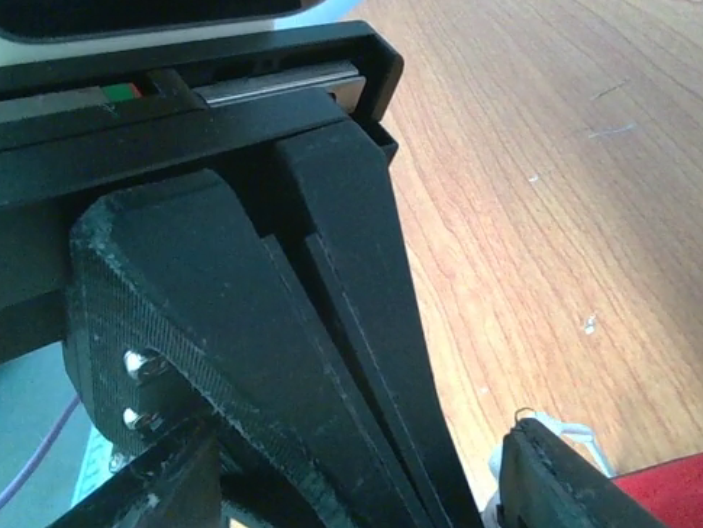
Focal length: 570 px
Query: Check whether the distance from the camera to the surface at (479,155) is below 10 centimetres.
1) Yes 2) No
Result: 2)
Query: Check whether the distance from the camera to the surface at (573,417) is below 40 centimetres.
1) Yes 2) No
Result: 1)
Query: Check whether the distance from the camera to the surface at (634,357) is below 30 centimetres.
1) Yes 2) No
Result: 1)
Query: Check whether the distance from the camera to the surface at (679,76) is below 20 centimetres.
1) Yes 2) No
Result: 2)
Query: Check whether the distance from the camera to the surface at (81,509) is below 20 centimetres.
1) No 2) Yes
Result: 2)
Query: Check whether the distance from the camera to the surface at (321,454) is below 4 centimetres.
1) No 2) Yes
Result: 1)
